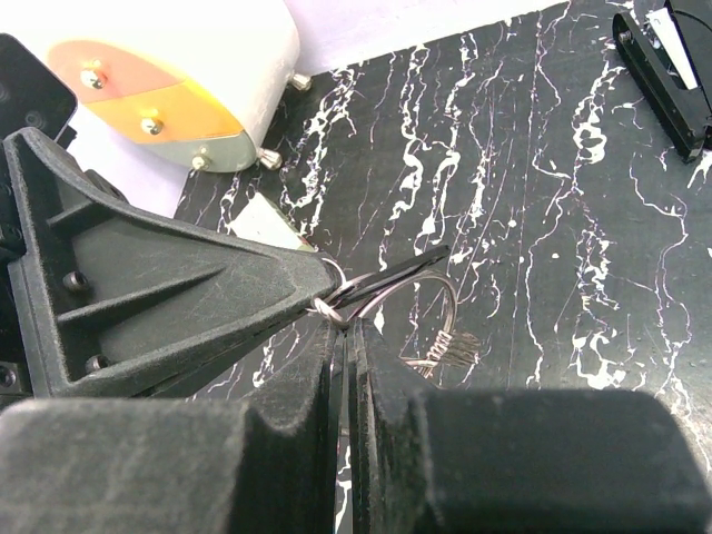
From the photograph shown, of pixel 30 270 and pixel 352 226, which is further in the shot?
pixel 352 226

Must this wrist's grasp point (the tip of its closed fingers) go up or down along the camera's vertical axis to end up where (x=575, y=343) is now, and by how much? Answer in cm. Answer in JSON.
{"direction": "down", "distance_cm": 3.8}

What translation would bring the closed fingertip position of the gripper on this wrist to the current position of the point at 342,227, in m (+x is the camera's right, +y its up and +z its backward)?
(-0.008, 0.065, -0.339)

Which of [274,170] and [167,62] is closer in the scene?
[167,62]

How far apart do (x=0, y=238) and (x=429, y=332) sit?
1.050 ft

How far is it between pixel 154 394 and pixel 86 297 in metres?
0.038

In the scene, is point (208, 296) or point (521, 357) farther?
point (521, 357)

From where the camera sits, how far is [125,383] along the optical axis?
0.123 meters

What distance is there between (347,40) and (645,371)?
502mm

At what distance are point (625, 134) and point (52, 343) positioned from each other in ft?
1.382

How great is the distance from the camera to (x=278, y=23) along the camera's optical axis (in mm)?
514

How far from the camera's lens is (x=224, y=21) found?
452mm

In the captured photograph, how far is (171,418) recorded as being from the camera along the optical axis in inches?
1.27

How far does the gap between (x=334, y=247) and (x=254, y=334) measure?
1.143ft

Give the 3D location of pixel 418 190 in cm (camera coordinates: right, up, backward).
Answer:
(6.4, 8.3, -45.4)

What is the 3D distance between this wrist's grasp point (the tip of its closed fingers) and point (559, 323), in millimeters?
253

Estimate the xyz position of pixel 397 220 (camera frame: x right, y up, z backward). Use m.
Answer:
(0.042, 0.052, -0.453)

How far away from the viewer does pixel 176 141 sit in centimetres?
55.2

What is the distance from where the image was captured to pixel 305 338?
1.493 feet

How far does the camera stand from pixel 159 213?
2.190ft

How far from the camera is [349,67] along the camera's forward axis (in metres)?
0.588

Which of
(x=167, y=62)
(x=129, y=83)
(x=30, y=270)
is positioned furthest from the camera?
(x=129, y=83)

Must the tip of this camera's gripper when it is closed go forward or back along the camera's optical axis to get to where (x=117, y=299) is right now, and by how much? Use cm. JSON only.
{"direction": "back", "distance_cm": 1.9}

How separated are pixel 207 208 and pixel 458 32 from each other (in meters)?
0.404

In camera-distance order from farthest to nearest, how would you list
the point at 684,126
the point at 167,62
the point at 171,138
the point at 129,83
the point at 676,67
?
1. the point at 171,138
2. the point at 129,83
3. the point at 167,62
4. the point at 676,67
5. the point at 684,126

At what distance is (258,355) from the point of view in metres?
0.481

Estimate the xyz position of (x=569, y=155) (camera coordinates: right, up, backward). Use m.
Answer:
(0.189, 0.103, -0.386)
